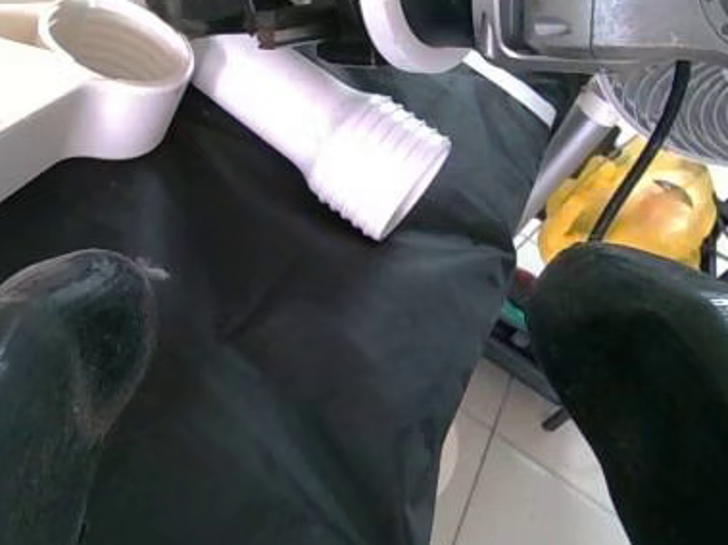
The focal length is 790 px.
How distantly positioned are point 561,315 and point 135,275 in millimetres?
52

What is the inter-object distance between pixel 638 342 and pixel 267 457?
175 mm

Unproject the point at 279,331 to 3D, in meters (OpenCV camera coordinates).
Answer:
(-0.030, 0.021, 0.273)

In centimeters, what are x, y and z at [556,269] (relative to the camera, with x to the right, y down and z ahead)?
(2.3, 0.0, 9.7)

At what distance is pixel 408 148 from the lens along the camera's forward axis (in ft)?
0.985

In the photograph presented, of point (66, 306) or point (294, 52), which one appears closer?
point (66, 306)

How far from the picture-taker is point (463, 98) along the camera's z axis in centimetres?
47.4

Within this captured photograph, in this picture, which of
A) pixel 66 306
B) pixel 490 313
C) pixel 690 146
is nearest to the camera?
pixel 66 306

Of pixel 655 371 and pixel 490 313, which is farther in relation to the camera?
pixel 490 313

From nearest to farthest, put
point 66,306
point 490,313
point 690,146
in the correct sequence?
point 66,306, point 690,146, point 490,313

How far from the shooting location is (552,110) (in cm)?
51.9

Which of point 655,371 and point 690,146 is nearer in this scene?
point 655,371

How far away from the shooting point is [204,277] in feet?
0.897

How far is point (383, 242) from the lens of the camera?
33.3 centimetres

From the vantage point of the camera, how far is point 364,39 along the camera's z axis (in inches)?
10.34

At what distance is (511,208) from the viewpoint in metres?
0.403

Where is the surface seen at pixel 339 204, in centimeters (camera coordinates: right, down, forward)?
(-1.0, -2.7, 31.4)

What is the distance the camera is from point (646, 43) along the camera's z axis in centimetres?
21.6

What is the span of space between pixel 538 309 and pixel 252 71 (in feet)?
0.772

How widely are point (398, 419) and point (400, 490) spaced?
0.026m

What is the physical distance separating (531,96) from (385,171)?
246 mm

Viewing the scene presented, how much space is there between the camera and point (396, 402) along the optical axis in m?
0.276
